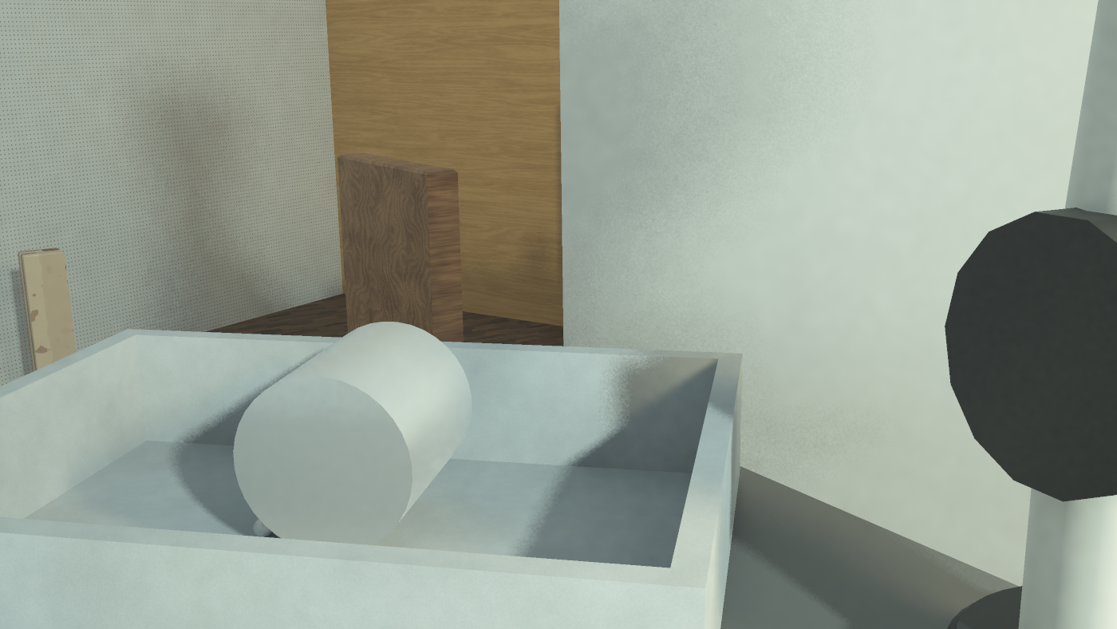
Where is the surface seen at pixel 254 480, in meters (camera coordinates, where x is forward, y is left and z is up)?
(0.555, 0.147, -0.080)

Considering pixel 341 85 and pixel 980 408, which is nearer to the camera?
pixel 980 408

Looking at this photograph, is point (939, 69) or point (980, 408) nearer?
point (980, 408)

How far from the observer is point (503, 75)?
4.40 m

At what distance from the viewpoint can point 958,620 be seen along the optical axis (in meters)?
0.46

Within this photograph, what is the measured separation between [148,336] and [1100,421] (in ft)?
1.89

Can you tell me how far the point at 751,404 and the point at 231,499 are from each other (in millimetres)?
370

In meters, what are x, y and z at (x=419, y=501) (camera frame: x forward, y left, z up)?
(0.654, 0.079, -0.106)

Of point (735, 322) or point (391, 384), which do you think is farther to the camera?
point (735, 322)

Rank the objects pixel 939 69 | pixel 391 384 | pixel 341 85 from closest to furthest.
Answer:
pixel 391 384 → pixel 939 69 → pixel 341 85

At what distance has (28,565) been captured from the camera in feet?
1.47

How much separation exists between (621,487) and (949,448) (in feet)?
0.65

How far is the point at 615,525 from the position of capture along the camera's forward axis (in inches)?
24.38

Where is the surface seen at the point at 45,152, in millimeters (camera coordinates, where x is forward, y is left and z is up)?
(3824, 1702, 536)

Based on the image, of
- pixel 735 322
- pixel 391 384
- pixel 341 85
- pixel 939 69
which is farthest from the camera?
pixel 341 85

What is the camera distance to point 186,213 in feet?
14.22

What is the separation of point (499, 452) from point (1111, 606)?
0.39 metres

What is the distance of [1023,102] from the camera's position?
61.5 centimetres

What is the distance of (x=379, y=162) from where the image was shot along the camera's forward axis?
1.77 metres

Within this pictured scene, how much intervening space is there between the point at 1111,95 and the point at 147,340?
586mm

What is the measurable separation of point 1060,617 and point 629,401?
316 mm

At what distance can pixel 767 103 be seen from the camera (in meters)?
0.77

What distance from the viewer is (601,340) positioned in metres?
0.97
